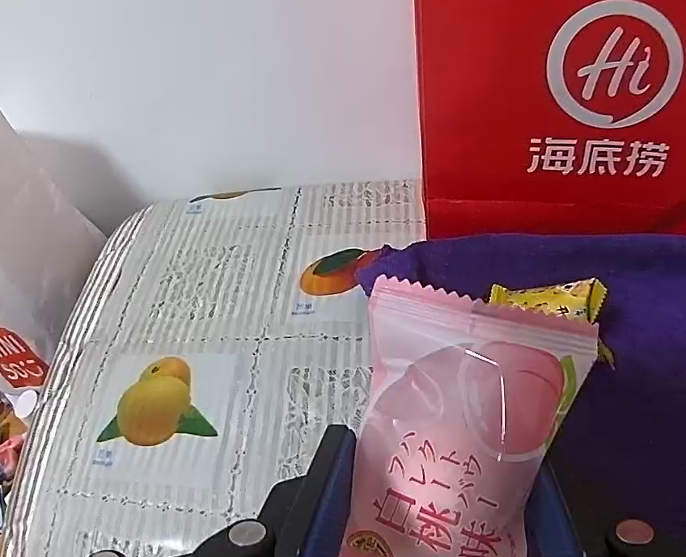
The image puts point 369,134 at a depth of 16.3 in.
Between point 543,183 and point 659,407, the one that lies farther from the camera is point 543,183.
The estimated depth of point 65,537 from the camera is 9.4 in.
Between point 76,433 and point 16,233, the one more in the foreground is point 76,433.
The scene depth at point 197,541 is 9.2 in.
